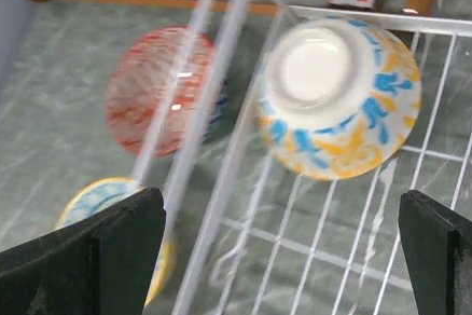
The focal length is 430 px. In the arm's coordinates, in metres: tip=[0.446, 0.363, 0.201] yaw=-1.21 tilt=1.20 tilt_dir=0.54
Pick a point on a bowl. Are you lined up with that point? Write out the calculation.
Bowl: at (339, 95)
Going straight down, the gripper lands at: (391, 233)
Error right in the image: about -0.008 m
Error up in the image: about 0.073 m
Image right, in the arm's axes = (cos(yaw), sin(yaw)) = (cos(-1.21), sin(-1.21)) = (0.353, -0.936)
Image up, in the arm's axes = (-sin(yaw), cos(yaw)) = (0.936, 0.353)
Move = error right * image right + error up * image up = -0.008 * (0.353, -0.936) + 0.073 * (0.936, 0.353) = (0.066, 0.033) m
Goal = tip + move = (0.446, 0.363) + (0.066, 0.033) = (0.512, 0.396) m
Length of the move = sqrt(0.066^2 + 0.033^2) = 0.074 m
Lined up (within 0.02 m)? 0.074 >= 0.02, so no
